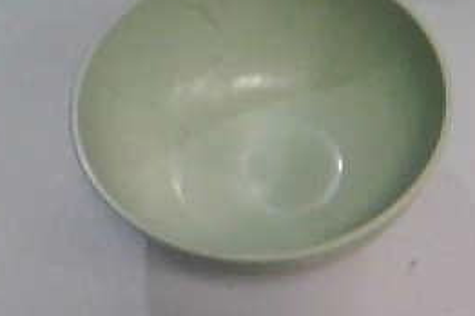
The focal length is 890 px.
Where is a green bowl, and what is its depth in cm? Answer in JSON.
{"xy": [258, 109], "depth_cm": 39.2}
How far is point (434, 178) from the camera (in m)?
0.376
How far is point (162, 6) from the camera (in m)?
0.358
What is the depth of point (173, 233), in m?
0.351
